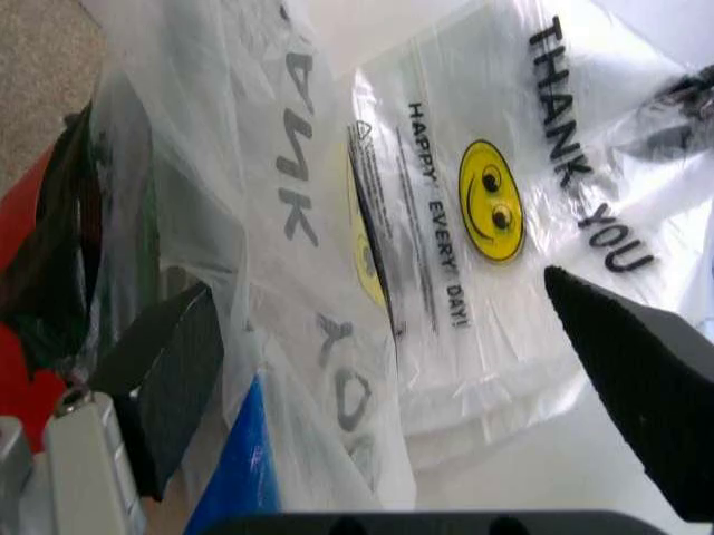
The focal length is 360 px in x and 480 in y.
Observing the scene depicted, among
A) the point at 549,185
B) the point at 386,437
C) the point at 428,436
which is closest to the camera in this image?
the point at 386,437

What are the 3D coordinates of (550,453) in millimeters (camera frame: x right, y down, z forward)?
(189, 132, 346)

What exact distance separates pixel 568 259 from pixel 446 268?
113 mm

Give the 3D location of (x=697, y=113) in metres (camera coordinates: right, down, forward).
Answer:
(0.310, -0.106, 0.324)

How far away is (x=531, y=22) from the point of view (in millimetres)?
361

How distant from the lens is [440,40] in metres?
0.39

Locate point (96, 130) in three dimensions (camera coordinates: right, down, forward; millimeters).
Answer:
(-98, -40, 136)

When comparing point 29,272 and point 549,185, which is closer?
point 29,272

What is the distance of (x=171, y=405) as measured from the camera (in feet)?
0.27

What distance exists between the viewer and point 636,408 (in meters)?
0.09

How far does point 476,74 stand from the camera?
1.255 feet

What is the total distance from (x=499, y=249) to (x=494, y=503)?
0.19 metres

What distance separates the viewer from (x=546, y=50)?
360 mm

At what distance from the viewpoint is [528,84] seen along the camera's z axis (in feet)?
1.22

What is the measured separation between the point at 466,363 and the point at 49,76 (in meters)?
0.47

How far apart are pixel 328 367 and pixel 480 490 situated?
283 millimetres

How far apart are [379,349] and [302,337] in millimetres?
62

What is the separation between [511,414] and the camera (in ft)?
0.92

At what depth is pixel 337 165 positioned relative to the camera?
211 mm

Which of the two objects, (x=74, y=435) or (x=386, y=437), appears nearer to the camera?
(x=74, y=435)

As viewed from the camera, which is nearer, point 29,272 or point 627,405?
point 627,405

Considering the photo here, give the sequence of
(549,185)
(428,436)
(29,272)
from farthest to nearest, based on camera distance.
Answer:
(549,185) → (428,436) → (29,272)

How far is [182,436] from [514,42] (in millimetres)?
403
